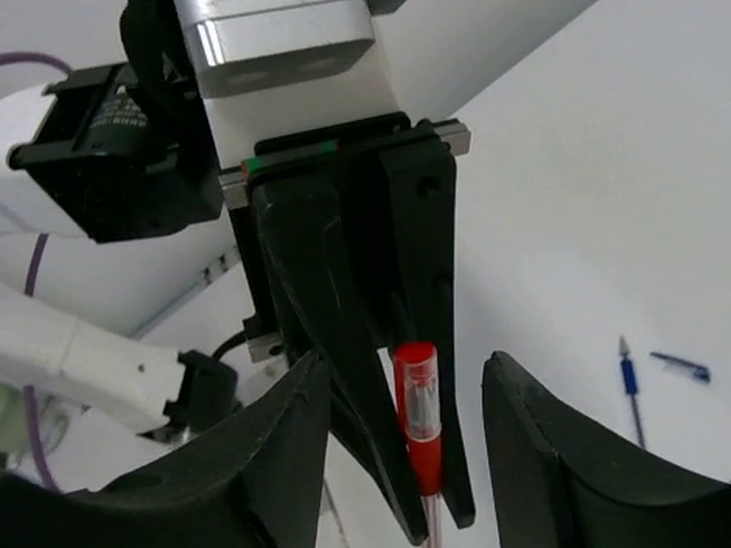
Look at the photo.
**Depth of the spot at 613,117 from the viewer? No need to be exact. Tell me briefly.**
64 cm, roughly.

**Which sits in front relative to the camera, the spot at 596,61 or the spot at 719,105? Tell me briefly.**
The spot at 719,105 is nearer the lens.

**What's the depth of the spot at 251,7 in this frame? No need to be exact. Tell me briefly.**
It's 14 cm away.

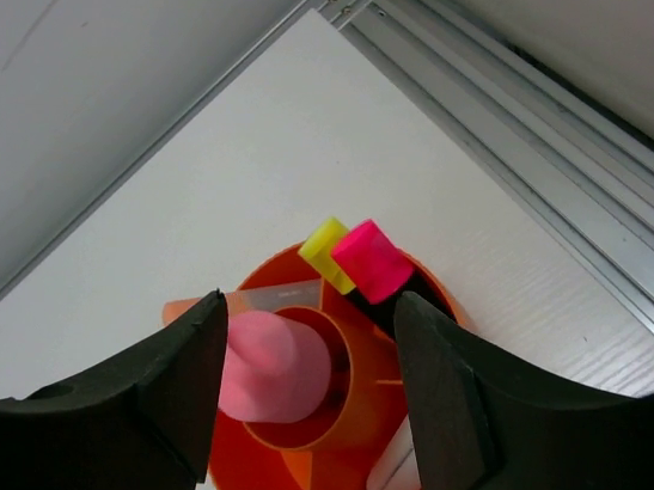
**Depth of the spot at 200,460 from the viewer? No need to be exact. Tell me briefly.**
11 cm, roughly.

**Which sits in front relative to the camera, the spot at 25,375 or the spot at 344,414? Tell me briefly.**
The spot at 344,414 is nearer the lens.

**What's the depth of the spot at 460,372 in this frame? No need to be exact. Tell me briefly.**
It's 9 cm away.

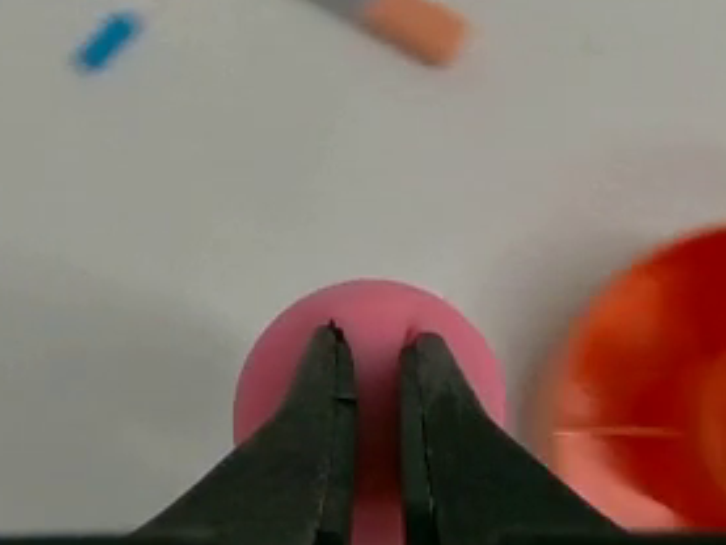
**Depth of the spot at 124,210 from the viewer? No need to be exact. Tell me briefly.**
45 cm, roughly.

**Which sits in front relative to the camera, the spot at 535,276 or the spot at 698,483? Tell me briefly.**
The spot at 698,483 is nearer the lens.

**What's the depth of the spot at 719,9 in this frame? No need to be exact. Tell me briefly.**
It's 47 cm away.

